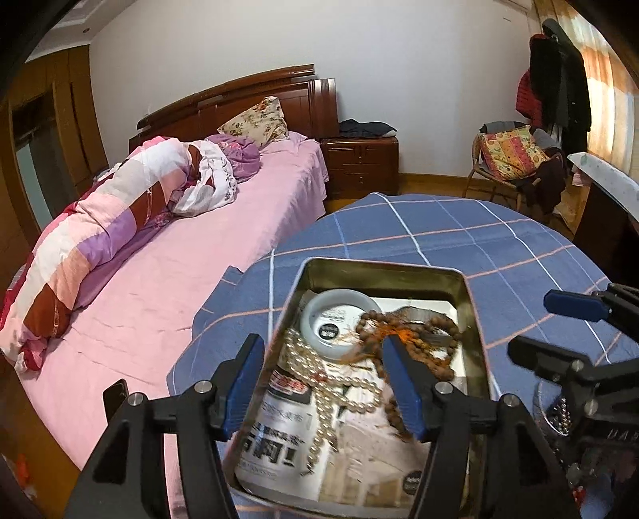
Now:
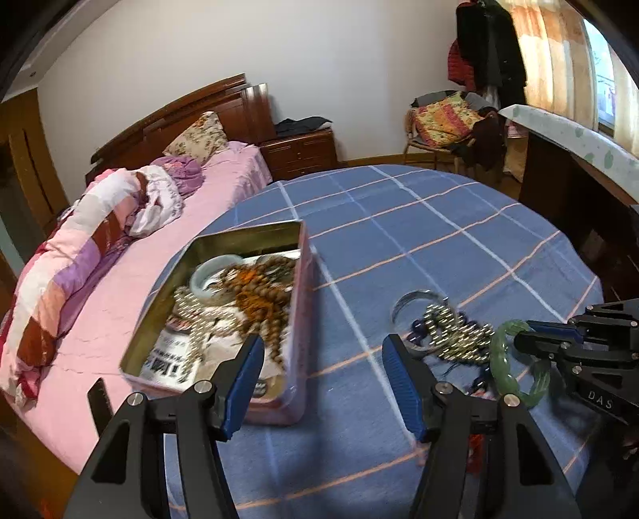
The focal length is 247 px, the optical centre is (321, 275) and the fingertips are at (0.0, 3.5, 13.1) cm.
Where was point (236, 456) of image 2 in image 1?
out of view
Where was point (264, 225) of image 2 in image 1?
[414, 266]
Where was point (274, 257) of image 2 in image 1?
[436, 317]
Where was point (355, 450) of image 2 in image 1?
out of view
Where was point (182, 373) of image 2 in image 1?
[307, 464]
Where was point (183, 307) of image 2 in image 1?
[295, 360]
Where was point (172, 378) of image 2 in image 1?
[288, 468]
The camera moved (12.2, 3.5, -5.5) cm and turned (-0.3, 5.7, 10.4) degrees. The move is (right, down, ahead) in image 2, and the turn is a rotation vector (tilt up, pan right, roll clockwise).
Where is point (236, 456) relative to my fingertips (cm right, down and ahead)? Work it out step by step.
Match in image 1: out of view, so can't triangulate
Estimated depth ~ 12.7 cm
Right of the camera ~ -5.8 cm
Down from the camera ~ 12.3 cm
Offset = (right, down, depth) - fingertips = (-5.8, 12.3, 12.7) - (0.0, 3.5, 13.1) = (-5.8, 8.8, -0.4) cm
Is that point where the fingertips would close? no
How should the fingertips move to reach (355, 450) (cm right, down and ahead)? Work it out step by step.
Match in image 1: out of view, so can't triangulate
Estimated depth ~ 12.8 cm
Right of the camera ~ 2.2 cm
Down from the camera ~ 11.2 cm
Offset = (right, down, depth) - fingertips = (2.2, 11.2, 12.8) - (0.0, 3.5, 13.1) = (2.2, 7.7, -0.3) cm
Is that point where the fingertips would close? no
